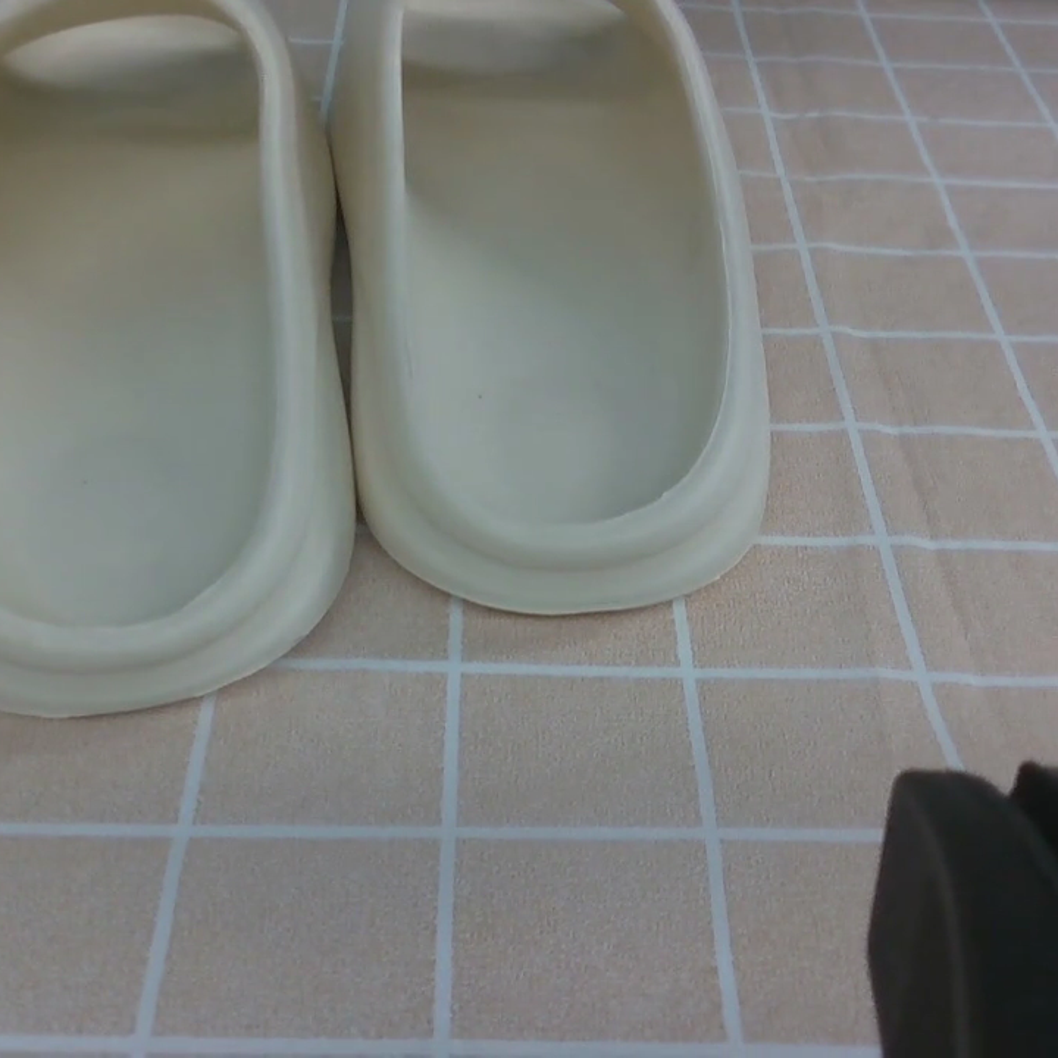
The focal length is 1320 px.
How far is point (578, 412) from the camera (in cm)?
31.5
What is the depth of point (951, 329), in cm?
37.8
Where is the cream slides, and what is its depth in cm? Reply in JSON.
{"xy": [553, 293], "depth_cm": 34.3}
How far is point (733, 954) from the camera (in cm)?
23.6
